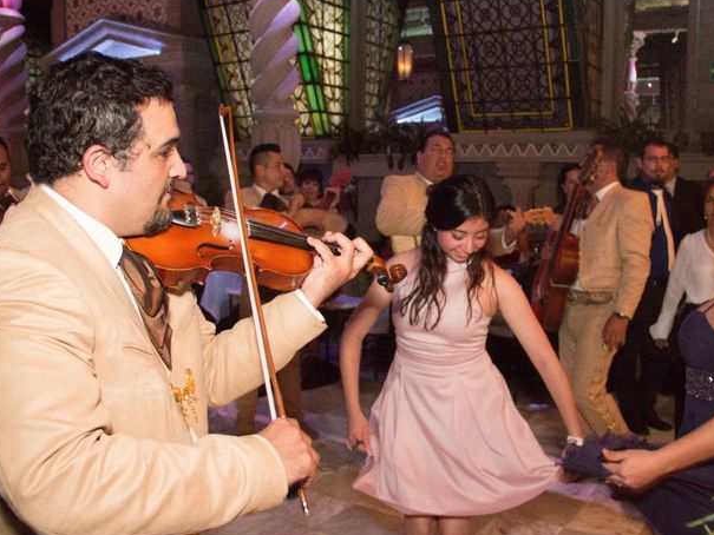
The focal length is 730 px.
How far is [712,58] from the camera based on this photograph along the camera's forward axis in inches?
264

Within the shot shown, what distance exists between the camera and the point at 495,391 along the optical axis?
8.34 feet

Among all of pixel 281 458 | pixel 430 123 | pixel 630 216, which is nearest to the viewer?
pixel 281 458

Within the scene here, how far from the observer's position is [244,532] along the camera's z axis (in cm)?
321

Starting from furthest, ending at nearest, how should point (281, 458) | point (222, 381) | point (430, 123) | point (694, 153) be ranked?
point (430, 123) > point (694, 153) > point (222, 381) > point (281, 458)

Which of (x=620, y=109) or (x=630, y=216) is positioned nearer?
(x=630, y=216)

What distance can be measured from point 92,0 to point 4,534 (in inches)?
383

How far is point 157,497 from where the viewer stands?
41.1 inches

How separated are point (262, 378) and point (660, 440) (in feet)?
11.1

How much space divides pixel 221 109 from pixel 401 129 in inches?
249

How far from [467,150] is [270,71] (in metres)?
2.32

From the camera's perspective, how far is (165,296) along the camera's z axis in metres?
1.49

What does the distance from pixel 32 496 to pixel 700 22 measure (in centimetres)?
721

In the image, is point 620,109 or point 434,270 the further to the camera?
point 620,109

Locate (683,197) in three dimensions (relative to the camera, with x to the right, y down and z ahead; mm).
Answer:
(2213, -475, 4970)

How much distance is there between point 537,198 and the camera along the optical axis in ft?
23.6

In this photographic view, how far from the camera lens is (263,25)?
237 inches

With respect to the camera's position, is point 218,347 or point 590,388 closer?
point 218,347

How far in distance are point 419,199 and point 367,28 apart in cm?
566

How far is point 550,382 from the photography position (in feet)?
7.97

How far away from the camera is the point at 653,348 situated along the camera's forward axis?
14.8 ft

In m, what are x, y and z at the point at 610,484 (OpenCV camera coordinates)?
(0.69, 0.59, 1.98)

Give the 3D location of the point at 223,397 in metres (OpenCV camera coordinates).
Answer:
(-0.31, 0.30, 1.70)
